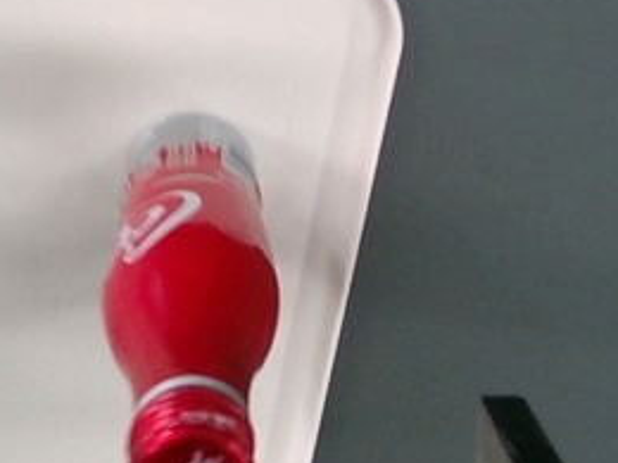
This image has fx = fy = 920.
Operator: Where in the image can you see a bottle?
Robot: (186,288)
